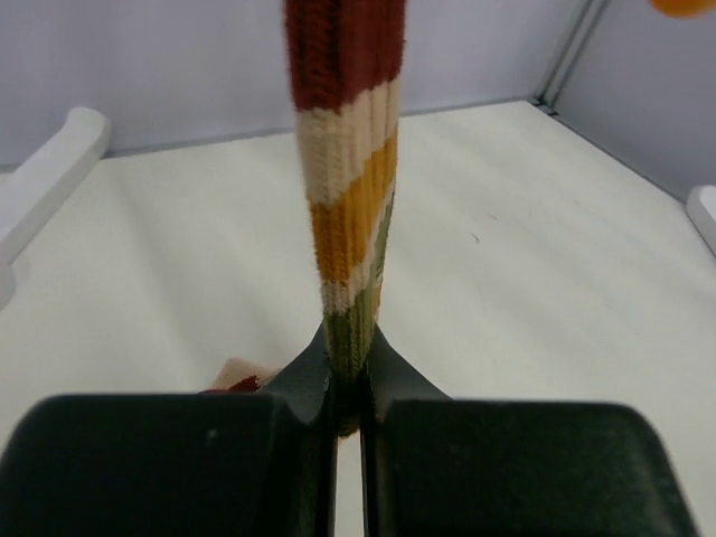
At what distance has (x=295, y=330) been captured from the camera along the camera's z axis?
28.0cm

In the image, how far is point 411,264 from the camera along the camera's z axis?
0.342 m

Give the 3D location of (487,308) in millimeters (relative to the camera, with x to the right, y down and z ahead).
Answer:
(95, 28, 325)

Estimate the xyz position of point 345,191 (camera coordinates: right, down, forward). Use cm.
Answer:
(-0.2, -1.3, 7.0)

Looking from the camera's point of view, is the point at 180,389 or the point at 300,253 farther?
the point at 300,253

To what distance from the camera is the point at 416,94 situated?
54.4 cm

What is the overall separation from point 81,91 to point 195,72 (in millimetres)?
92

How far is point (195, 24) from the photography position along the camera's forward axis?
0.361 metres

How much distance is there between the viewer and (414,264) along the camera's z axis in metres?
0.343

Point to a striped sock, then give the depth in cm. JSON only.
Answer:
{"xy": [349, 168], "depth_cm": 6.9}

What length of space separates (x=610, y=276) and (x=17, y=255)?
0.449 meters

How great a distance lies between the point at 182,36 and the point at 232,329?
0.846ft

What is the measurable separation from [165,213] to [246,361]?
147 millimetres

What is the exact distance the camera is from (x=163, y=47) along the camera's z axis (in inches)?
14.16

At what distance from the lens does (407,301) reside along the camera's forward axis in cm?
31.5

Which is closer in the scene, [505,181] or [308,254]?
[308,254]

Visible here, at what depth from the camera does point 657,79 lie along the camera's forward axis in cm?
56.9

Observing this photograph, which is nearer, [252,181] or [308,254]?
[308,254]
